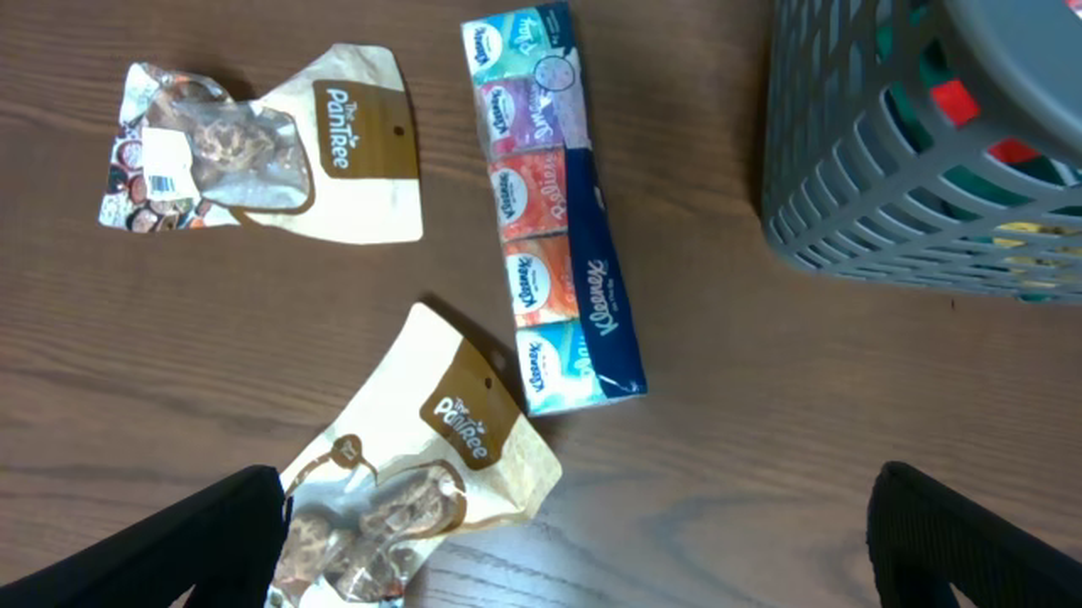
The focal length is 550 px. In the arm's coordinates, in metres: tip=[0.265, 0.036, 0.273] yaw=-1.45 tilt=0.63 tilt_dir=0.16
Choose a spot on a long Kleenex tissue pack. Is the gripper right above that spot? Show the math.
Long Kleenex tissue pack: pixel (577, 340)
Spot straight below the gripper: (555, 427)
Gap right in the image ≈ 0.014 m
Gap up in the image ≈ 0.054 m
Image right, in the arm's axes = (cos(yaw), sin(yaw)) = (cos(-1.45), sin(-1.45)) = (0.121, -0.993)
Image up, in the arm's axes = (-sin(yaw), cos(yaw)) = (0.993, 0.121)
Move = gap right × image right + gap up × image up = 0.014 × (0.121, -0.993) + 0.054 × (0.993, 0.121) = (0.055, -0.007) m
New position = tip + move = (0.265, 0.036) + (0.055, -0.007) = (0.320, 0.029) m
Length of the move = √(0.055² + (-0.007)²) = 0.055 m
Lined up (within 0.02 m)? 0.055 ≥ 0.02, so no
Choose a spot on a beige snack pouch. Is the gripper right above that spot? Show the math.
Beige snack pouch: pixel (430, 466)
Spot straight below the gripper: (555, 427)
Gap right in the image ≈ -0.078 m
Gap up in the image ≈ -0.024 m
Image right, in the arm's axes = (cos(yaw), sin(yaw)) = (cos(-1.45), sin(-1.45)) = (0.121, -0.993)
Image up, in the arm's axes = (-sin(yaw), cos(yaw)) = (0.993, 0.121)
Move = gap right × image right + gap up × image up = -0.078 × (0.121, -0.993) + (-0.024) × (0.993, 0.121) = (-0.033, 0.075) m
New position = tip + move = (0.265, 0.036) + (-0.033, 0.075) = (0.232, 0.111) m
Length of the move = √((-0.033)² + 0.075²) = 0.082 m
Lined up (within 0.02 m)? 0.082 ≥ 0.02, so no
